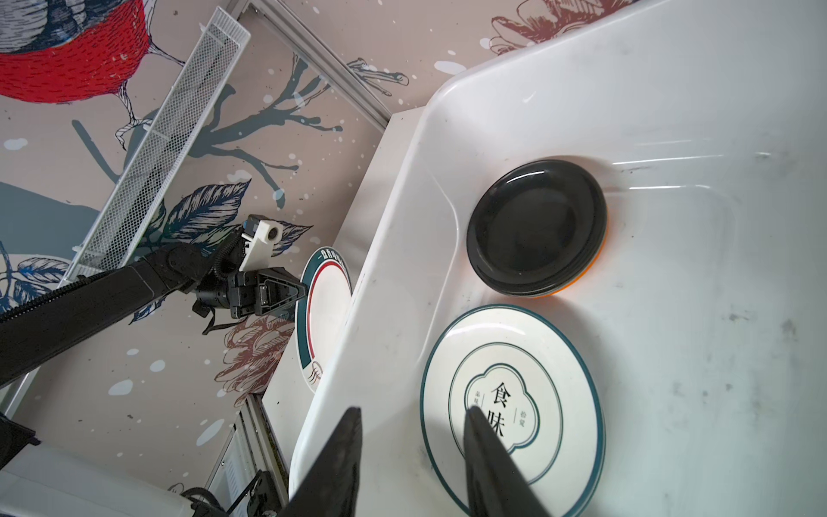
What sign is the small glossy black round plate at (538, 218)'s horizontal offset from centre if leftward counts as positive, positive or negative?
Negative
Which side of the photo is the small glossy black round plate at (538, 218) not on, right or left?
Left
